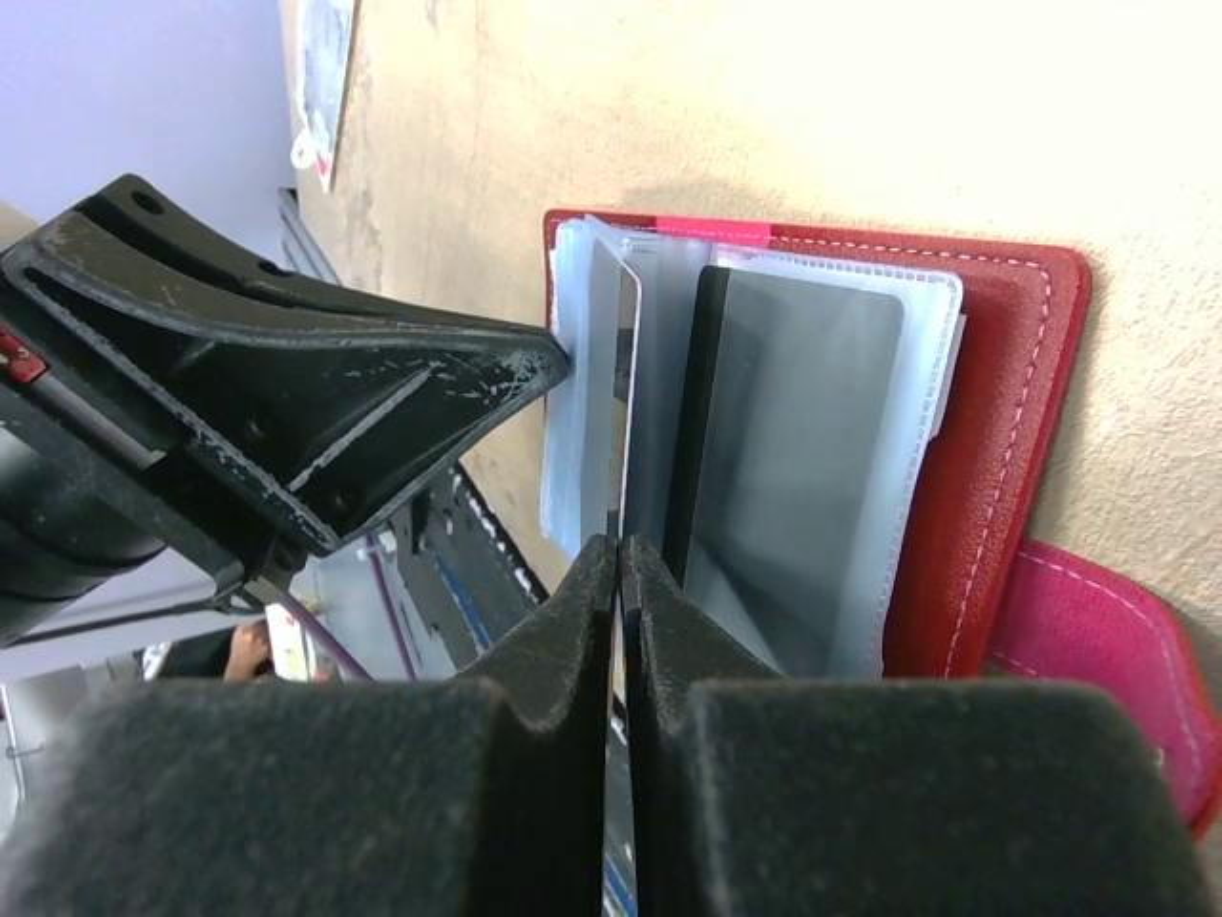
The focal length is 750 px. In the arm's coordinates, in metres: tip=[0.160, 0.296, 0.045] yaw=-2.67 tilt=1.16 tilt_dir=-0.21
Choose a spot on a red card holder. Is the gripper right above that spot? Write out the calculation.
Red card holder: at (1024, 291)
Spot straight below the gripper: (715, 527)
Gap right in the picture ≈ 0.058 m
Gap up in the picture ≈ 0.051 m
Picture right, in the arm's axes = (cos(yaw), sin(yaw)) = (cos(-2.67), sin(-2.67)) = (-0.891, -0.454)
Picture up, in the arm's axes = (-sin(yaw), cos(yaw)) = (0.454, -0.891)
Move = gap right · picture right + gap up · picture up = 0.058 · (-0.891, -0.454) + 0.051 · (0.454, -0.891) = (-0.029, -0.072) m
Goal = tip + move = (0.160, 0.296) + (-0.029, -0.072) = (0.131, 0.224) m
Distance to move = √((-0.029)² + (-0.072)²) = 0.078 m
Lined up (within 0.02 m)? 0.078 ≥ 0.02, so no
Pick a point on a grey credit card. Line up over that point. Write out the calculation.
Grey credit card: at (791, 358)
Spot straight below the gripper: (715, 527)
Gap right in the picture ≈ 0.020 m
Gap up in the picture ≈ 0.038 m
Picture right, in the arm's axes = (cos(yaw), sin(yaw)) = (cos(-2.67), sin(-2.67)) = (-0.891, -0.454)
Picture up, in the arm's axes = (-sin(yaw), cos(yaw)) = (0.454, -0.891)
Move = gap right · picture right + gap up · picture up = 0.020 · (-0.891, -0.454) + 0.038 · (0.454, -0.891) = (-0.001, -0.043) m
Goal = tip + move = (0.160, 0.296) + (-0.001, -0.043) = (0.159, 0.253) m
Distance to move = √((-0.001)² + (-0.043)²) = 0.043 m
Lined up to begin with (within 0.02 m)? 0.043 ≥ 0.02, so no
